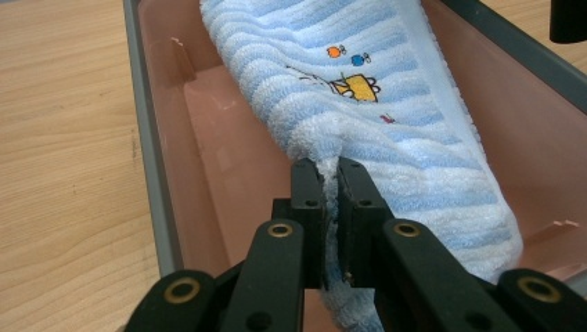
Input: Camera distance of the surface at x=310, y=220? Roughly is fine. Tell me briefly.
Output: Somewhere near 8cm.
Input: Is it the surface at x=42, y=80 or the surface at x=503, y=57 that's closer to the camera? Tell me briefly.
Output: Closer: the surface at x=503, y=57
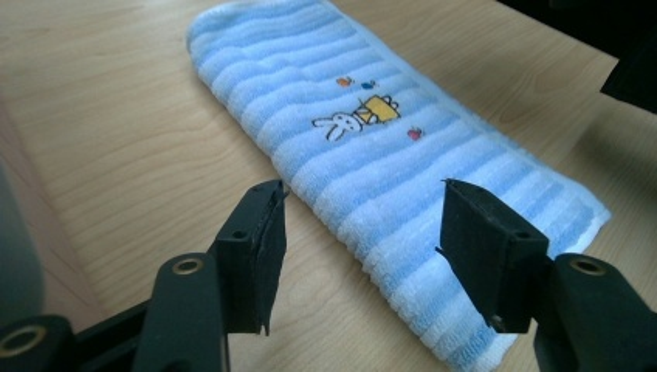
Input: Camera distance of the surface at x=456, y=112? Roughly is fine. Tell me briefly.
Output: Somewhere near 22cm.
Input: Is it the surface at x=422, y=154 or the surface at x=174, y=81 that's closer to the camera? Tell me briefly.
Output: Closer: the surface at x=422, y=154
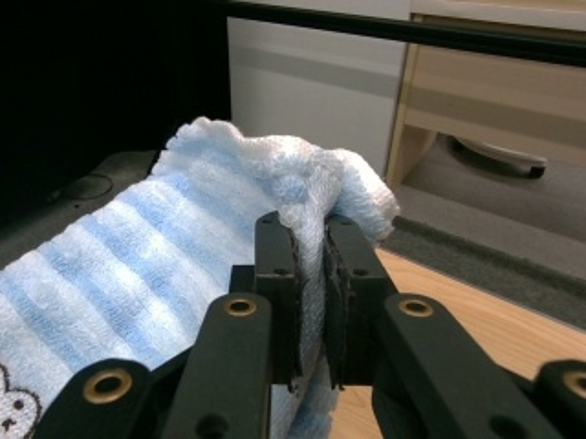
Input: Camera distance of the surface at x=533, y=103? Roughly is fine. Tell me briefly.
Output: Somewhere near 115cm.
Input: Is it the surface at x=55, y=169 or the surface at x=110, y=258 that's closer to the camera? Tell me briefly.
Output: Closer: the surface at x=110, y=258
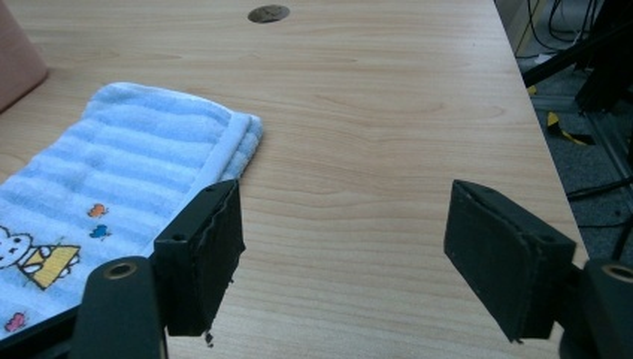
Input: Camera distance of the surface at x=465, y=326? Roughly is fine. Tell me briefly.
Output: Somewhere near 14cm.
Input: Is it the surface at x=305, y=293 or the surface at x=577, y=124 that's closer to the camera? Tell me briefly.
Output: Closer: the surface at x=305, y=293
